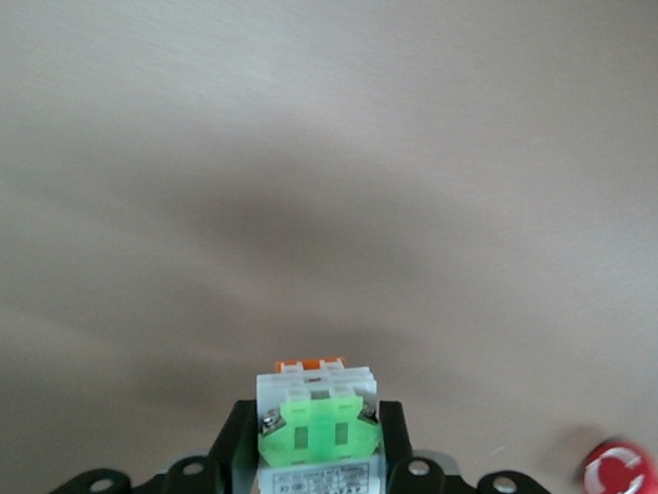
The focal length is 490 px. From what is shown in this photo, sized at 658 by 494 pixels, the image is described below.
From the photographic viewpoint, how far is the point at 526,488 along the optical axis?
0.105 m

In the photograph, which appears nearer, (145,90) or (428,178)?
(145,90)

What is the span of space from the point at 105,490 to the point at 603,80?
0.249 metres

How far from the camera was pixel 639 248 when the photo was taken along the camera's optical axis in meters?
0.249

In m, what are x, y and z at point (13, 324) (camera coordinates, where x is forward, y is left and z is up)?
(0.214, 0.137, -0.034)

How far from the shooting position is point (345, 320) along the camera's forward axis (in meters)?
0.237

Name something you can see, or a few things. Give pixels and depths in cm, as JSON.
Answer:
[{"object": "silver-white green button", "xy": [317, 439], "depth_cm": 15.1}]

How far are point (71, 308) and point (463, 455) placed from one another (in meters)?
0.217

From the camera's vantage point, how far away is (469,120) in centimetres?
21.7

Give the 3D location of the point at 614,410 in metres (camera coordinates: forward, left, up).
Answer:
(0.278, -0.169, -0.097)

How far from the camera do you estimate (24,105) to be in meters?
0.191

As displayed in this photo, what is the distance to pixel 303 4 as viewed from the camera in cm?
19.5

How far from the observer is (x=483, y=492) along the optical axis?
0.106 meters

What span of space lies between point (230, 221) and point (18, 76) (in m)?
0.097

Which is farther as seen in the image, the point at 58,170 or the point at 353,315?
the point at 353,315

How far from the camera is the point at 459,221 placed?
0.756ft

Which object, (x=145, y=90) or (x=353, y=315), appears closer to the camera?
(x=145, y=90)
